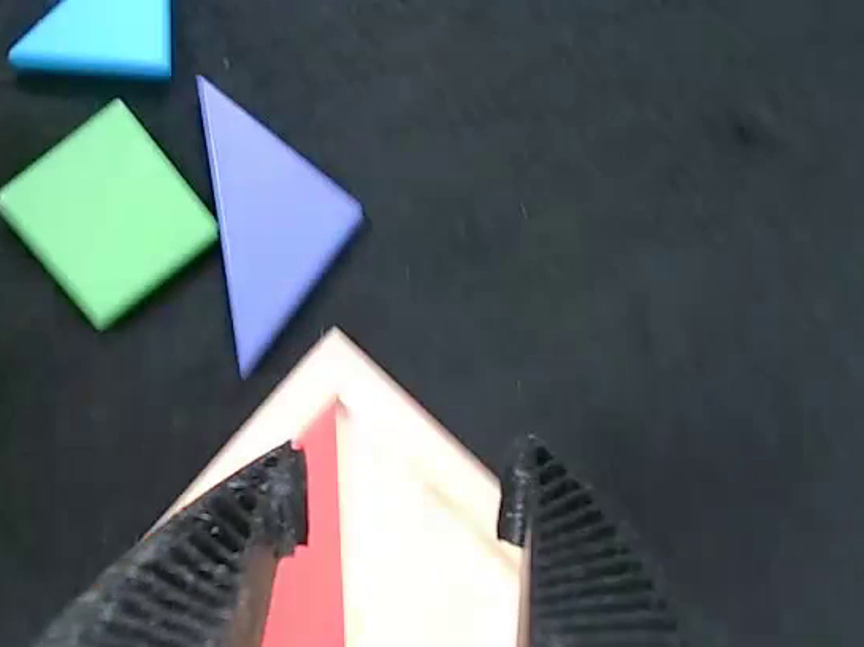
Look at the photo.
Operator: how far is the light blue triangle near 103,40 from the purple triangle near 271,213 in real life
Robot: 5.4 cm
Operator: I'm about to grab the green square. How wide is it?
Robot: 3.8 cm
